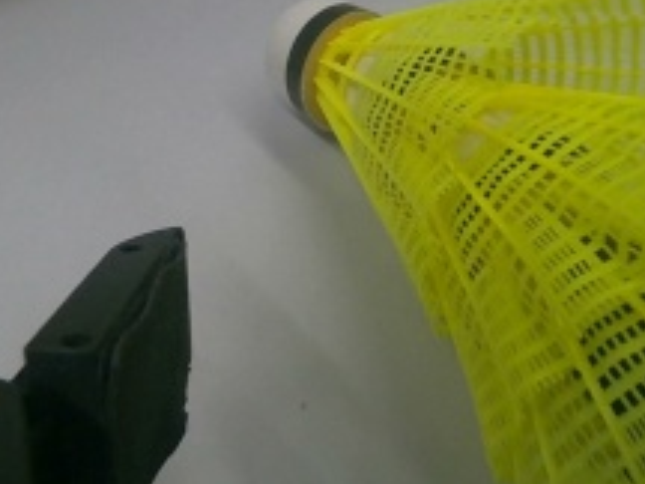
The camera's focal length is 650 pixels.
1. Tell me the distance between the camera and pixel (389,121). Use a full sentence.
By my estimate, pixel (389,121) is 10.3 cm from the camera.
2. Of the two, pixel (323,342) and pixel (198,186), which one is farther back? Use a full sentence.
Out of pixel (323,342) and pixel (198,186), the one further from the camera is pixel (198,186).
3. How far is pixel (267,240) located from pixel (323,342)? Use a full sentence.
Going straight from pixel (267,240) to pixel (323,342) covers 2.6 cm.
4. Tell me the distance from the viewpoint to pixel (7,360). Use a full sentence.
The photo places pixel (7,360) at a depth of 12.3 cm.
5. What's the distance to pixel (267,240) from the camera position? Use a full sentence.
Looking through the camera, pixel (267,240) is about 13.6 cm away.
